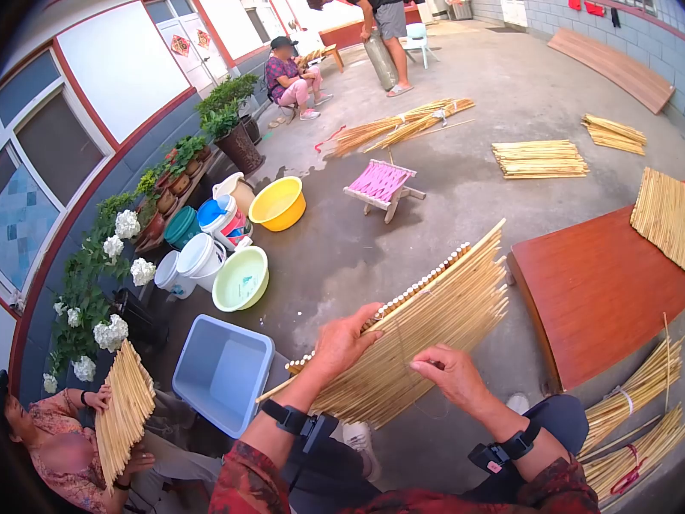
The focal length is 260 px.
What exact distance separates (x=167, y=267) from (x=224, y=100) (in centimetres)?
170.4

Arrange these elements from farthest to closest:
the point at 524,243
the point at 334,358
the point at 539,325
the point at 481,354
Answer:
the point at 481,354, the point at 524,243, the point at 539,325, the point at 334,358

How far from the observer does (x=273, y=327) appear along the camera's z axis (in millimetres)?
1113

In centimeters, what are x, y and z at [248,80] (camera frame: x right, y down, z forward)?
(-98.6, -175.8, 209.9)

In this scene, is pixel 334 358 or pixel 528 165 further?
pixel 528 165

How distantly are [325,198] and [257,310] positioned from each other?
70.7 cm

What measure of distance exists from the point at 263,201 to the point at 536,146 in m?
1.570

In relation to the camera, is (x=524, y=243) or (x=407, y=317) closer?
(x=407, y=317)

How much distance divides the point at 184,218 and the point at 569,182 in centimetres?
228.4

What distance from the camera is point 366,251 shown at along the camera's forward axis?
1144mm

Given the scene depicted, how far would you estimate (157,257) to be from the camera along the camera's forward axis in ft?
6.501

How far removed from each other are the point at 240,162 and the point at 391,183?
1.605 metres

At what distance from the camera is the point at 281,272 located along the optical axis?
125.7cm

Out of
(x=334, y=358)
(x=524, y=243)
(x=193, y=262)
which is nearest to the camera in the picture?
(x=334, y=358)

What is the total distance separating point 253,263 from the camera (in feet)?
4.463

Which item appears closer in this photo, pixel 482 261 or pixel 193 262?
pixel 482 261

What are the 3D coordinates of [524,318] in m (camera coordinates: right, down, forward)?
(0.592, 0.205, 0.697)

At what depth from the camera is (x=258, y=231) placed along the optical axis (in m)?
1.585

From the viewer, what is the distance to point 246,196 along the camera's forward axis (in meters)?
1.596

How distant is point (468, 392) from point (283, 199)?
131.7 cm

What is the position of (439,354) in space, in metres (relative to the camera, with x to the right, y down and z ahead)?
(0.132, 0.135, 0.328)

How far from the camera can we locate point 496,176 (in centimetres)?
107.1

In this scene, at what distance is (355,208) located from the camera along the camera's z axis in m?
1.316
